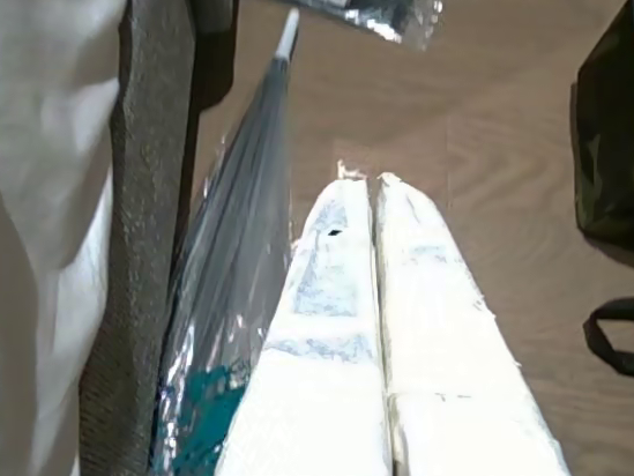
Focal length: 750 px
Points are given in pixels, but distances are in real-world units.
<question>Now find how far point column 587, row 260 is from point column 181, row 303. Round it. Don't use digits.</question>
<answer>forty centimetres</answer>
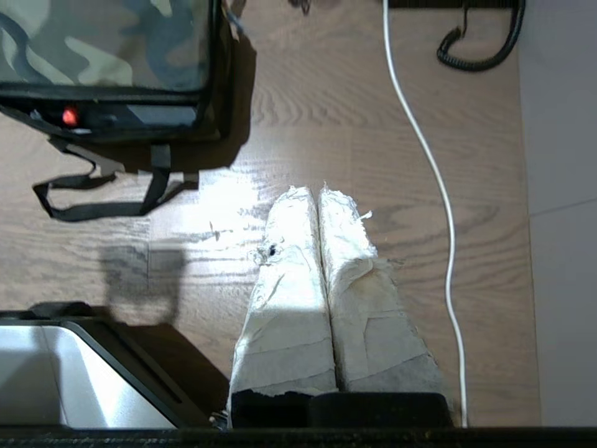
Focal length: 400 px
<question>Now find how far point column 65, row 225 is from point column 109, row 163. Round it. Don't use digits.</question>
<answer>twelve centimetres</answer>
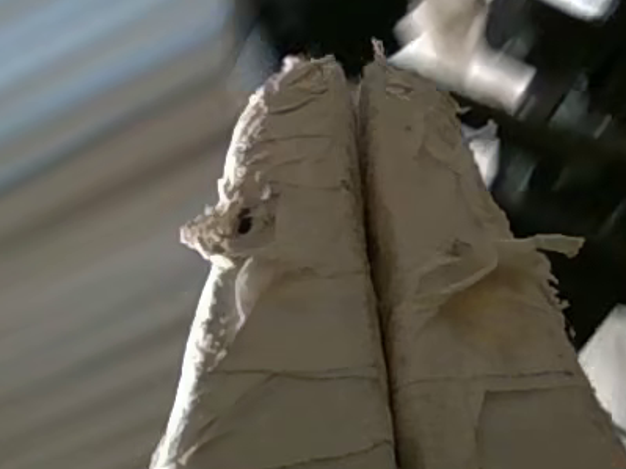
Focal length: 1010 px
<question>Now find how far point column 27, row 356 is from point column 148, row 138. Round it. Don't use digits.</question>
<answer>eighty-six centimetres</answer>
